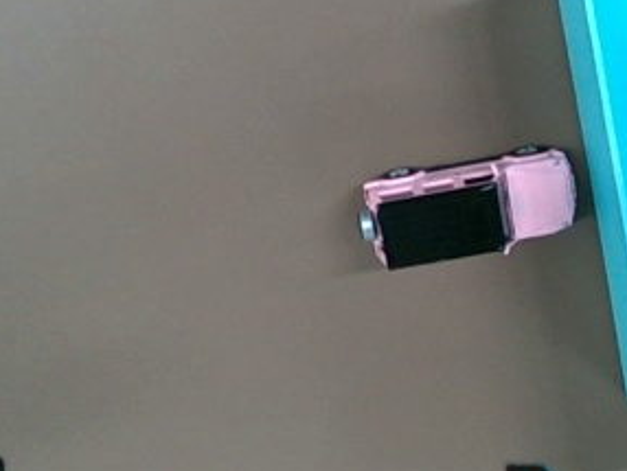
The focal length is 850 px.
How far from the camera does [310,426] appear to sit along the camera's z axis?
1.970ft

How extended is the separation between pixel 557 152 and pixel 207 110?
0.720 feet

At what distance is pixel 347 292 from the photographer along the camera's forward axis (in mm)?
570

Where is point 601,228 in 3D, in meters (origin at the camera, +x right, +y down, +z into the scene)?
(0.180, -0.005, 0.530)

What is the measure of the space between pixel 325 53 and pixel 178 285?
0.183m

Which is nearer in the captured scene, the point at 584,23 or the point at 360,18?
the point at 584,23

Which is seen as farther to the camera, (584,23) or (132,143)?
(132,143)

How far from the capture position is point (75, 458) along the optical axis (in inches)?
24.27

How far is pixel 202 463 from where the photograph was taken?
0.613 metres

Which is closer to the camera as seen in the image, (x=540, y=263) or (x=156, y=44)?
(x=156, y=44)

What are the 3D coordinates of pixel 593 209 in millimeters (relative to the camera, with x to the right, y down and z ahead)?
(180, -17, 546)

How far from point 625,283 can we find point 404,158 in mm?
154

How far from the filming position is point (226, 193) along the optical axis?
552 mm

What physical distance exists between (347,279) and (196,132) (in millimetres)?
138

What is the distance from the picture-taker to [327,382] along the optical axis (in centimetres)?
59.0

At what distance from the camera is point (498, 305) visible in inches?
22.40

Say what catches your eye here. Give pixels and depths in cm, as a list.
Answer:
- pink jeep toy (470, 207): 50.1 cm
- turquoise bin (610, 215): 48.5 cm

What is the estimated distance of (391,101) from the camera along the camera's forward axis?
1.740ft
